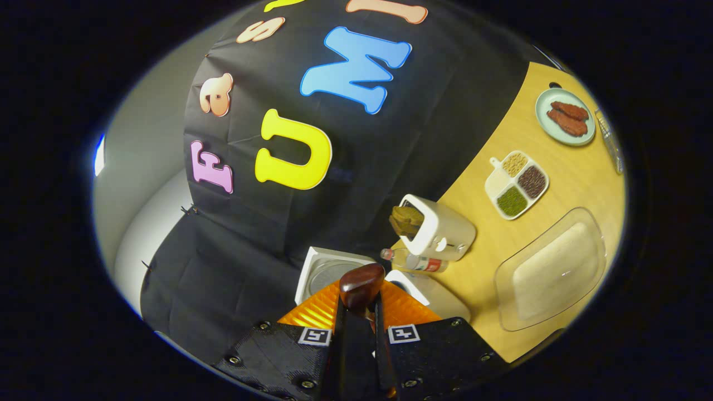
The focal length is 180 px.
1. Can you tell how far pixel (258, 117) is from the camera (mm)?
536mm, roughly.
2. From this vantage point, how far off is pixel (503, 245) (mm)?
It's 324mm away.
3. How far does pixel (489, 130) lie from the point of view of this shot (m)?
Looks like 0.476m.
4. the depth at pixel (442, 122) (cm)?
Looks like 50.2cm.
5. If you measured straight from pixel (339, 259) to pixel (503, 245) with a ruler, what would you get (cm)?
I'd say 42.8cm.
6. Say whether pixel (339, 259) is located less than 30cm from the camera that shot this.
no
